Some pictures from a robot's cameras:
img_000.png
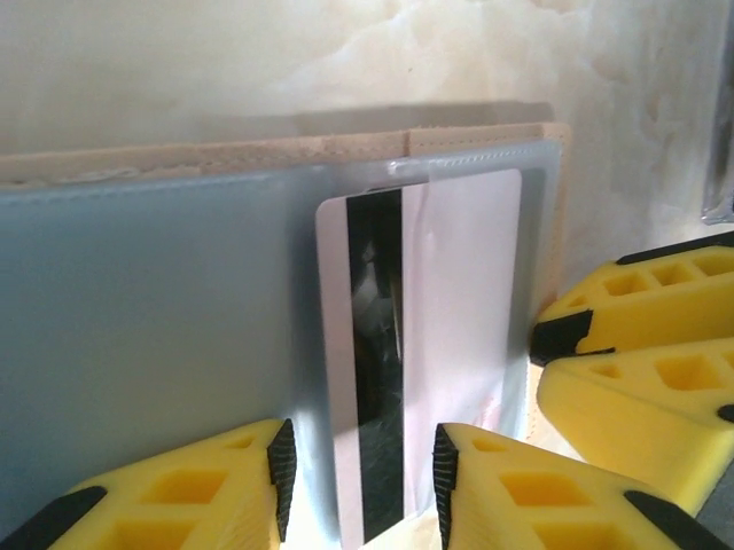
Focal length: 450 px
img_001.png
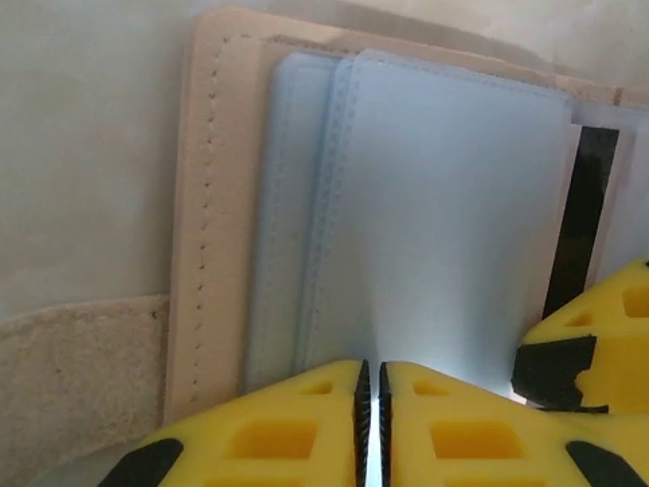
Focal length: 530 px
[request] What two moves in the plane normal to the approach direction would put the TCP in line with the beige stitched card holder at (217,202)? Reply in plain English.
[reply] 23 mm to the left and 37 mm up should do it.
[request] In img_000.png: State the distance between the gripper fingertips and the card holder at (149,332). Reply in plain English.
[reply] My estimate: 48 mm.
